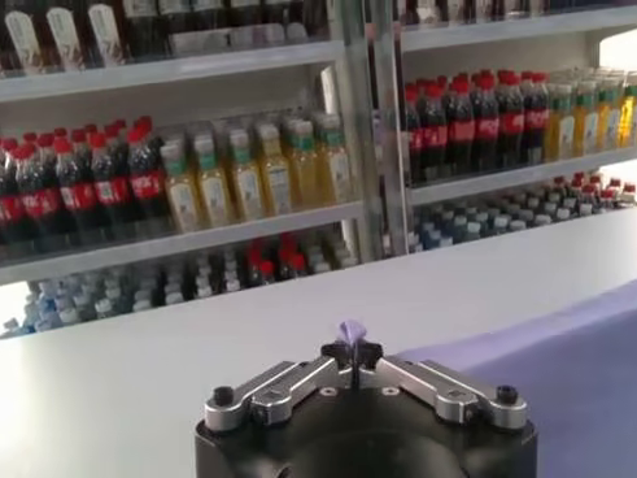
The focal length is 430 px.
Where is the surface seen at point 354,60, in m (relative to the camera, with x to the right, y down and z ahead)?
(0.078, -0.381, 0.912)

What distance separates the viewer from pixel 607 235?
0.494 meters

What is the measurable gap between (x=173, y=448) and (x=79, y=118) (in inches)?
45.00

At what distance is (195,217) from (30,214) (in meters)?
0.330

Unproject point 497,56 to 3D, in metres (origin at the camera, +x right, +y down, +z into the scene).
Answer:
(0.589, -0.598, 1.382)

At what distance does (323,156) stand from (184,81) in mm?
483

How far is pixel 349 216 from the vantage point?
1.020 m

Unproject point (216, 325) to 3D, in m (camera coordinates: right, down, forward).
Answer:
(-0.099, 0.084, 0.416)

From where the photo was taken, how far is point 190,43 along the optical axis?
88.9 cm

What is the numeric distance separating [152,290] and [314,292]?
754 millimetres

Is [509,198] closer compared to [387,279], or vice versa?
[387,279]

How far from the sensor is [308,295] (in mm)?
450

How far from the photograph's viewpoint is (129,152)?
0.902 metres

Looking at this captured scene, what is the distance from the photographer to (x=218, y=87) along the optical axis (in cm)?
121.4

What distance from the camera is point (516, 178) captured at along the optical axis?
1091 millimetres

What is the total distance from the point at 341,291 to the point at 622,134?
3.730 ft

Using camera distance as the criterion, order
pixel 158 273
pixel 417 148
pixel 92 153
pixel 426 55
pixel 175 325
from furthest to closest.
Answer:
pixel 426 55
pixel 158 273
pixel 417 148
pixel 92 153
pixel 175 325

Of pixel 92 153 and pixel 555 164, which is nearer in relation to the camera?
pixel 92 153

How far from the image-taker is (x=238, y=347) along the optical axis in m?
0.375

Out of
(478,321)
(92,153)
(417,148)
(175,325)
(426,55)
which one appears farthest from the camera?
(426,55)

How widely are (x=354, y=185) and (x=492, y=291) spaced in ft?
2.107

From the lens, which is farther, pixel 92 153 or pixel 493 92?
pixel 493 92

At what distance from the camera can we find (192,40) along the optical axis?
88.7 centimetres
